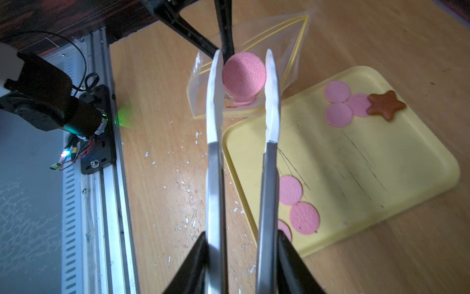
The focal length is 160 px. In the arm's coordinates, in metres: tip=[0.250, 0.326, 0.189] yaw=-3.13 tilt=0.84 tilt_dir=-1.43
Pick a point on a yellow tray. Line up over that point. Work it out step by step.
Yellow tray: at (381, 165)
Spot straight below the gripper: (238, 239)
Error right in the image ~ 0.198 m
Error up in the image ~ 0.079 m
Image right, in the arm's axes = (cos(yaw), sin(yaw)) = (cos(-3.13), sin(-3.13)) = (-1.000, -0.012)
Image up, in the arm's axes = (-sin(yaw), cos(yaw)) = (0.012, -1.000)
Move = error right * image right + error up * image up = 0.198 * (-1.000, -0.012) + 0.079 * (0.012, -1.000) = (-0.197, -0.081) m
Goal = tip + move = (0.250, 0.326) + (-0.197, -0.081) = (0.053, 0.245) m
Length of the move = sqrt((-0.197)**2 + (-0.081)**2) = 0.213 m
Lined up before the move (within 0.02 m)? 0.213 >= 0.02, so no
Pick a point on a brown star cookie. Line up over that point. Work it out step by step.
Brown star cookie: at (385, 104)
Spot straight below the gripper: (238, 239)
Error right in the image ~ 0.219 m
Error up in the image ~ 0.167 m
Image right, in the arm's axes = (cos(yaw), sin(yaw)) = (cos(-3.13), sin(-3.13)) = (-1.000, -0.012)
Image up, in the arm's axes = (-sin(yaw), cos(yaw)) = (0.012, -1.000)
Move = error right * image right + error up * image up = 0.219 * (-1.000, -0.012) + 0.167 * (0.012, -1.000) = (-0.217, -0.170) m
Goal = tip + move = (0.250, 0.326) + (-0.217, -0.170) = (0.033, 0.156) m
Length of the move = sqrt((-0.217)**2 + (-0.170)**2) = 0.276 m
Lined up before the move (within 0.02 m)? 0.276 >= 0.02, so no
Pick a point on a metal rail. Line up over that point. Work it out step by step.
Metal rail: at (102, 177)
Spot straight below the gripper: (238, 239)
Error right in the image ~ -0.304 m
Error up in the image ~ 0.073 m
Image right, in the arm's axes = (cos(yaw), sin(yaw)) = (cos(-3.13), sin(-3.13)) = (-1.000, -0.012)
Image up, in the arm's axes = (-sin(yaw), cos(yaw)) = (0.012, -1.000)
Move = error right * image right + error up * image up = -0.304 * (-1.000, -0.012) + 0.073 * (0.012, -1.000) = (0.305, -0.069) m
Goal = tip + move = (0.250, 0.326) + (0.305, -0.069) = (0.555, 0.257) m
Length of the move = sqrt(0.305**2 + (-0.069)**2) = 0.313 m
Lined up before the move (within 0.02 m)? 0.313 >= 0.02, so no
